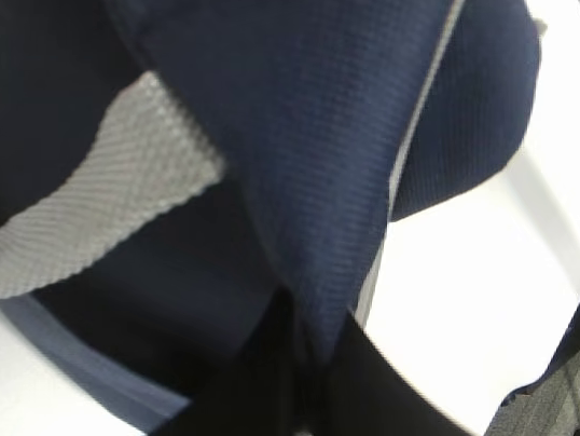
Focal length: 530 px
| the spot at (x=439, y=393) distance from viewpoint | 15.2 inches |
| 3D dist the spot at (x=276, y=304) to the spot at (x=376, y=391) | 1.4 inches |
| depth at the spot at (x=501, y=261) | 17.7 inches |
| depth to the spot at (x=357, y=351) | 3.6 inches |
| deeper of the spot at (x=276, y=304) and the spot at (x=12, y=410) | the spot at (x=12, y=410) |
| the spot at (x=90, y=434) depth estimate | 10.8 inches |
